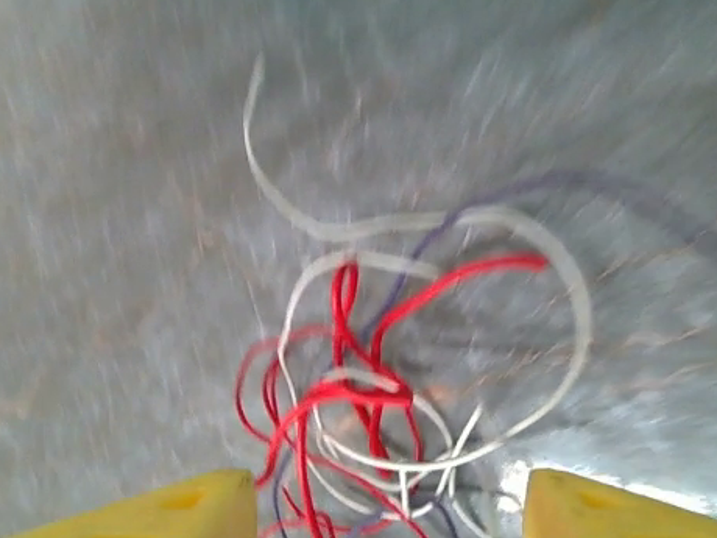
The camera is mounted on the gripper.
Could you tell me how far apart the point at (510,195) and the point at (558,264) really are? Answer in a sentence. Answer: That's roughly 23 millimetres.
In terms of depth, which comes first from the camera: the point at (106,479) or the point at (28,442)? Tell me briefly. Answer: Should be the point at (106,479).
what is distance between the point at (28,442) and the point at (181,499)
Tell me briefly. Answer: roughly 429 millimetres
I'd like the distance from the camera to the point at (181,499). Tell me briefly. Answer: Around 81 millimetres.
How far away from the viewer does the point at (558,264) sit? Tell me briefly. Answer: Roughly 154 millimetres.
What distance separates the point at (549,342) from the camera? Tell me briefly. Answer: Approximately 158 millimetres.
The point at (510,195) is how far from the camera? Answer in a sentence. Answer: The camera is 161 millimetres from the point at (510,195).
